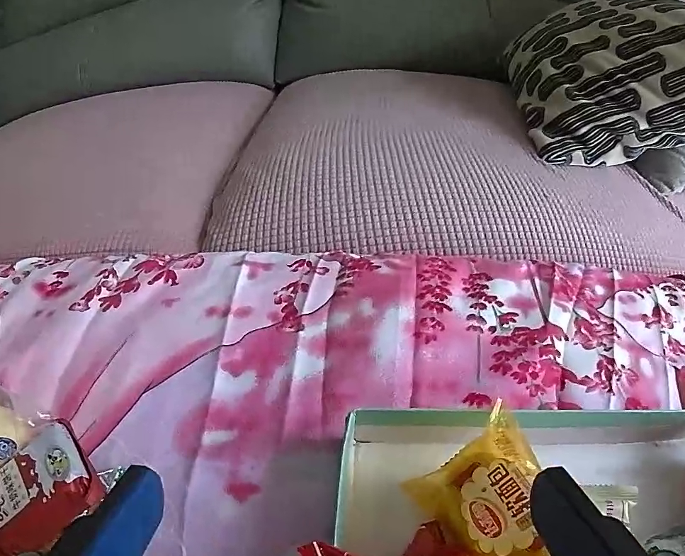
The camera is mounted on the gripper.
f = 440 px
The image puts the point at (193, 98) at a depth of sixty-seven centimetres.
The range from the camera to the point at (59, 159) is fifty-two centimetres.
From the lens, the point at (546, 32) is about fifty centimetres away.
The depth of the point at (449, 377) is twenty-four centimetres.
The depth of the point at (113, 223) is forty centimetres.
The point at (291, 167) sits forty-four centimetres from the camera.
